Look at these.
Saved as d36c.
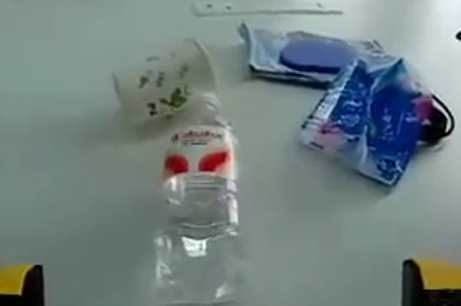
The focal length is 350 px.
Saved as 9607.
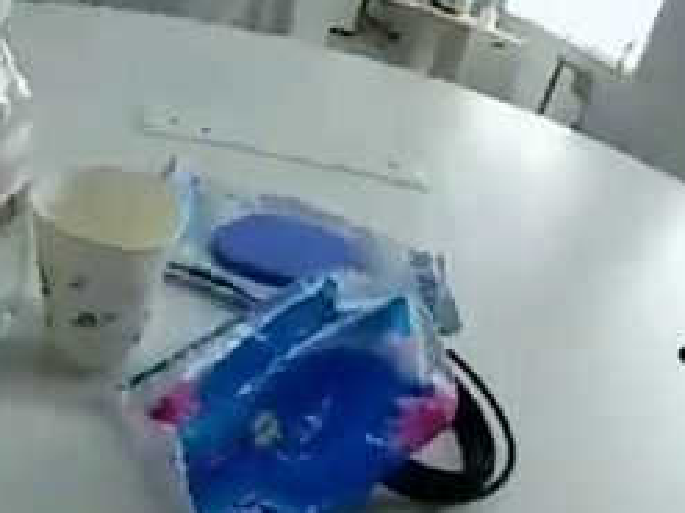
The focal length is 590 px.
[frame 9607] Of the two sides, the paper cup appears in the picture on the left.
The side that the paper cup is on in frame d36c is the left.
